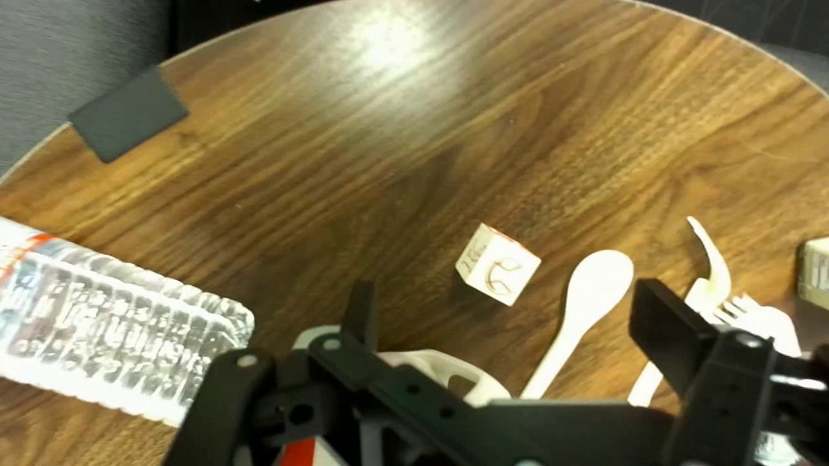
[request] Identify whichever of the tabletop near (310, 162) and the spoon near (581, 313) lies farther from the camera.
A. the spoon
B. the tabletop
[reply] A.
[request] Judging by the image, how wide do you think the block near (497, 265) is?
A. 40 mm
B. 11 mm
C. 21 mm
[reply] A.
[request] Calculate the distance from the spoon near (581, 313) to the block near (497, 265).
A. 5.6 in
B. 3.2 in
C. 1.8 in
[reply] B.
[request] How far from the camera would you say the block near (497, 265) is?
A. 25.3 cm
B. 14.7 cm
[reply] A.
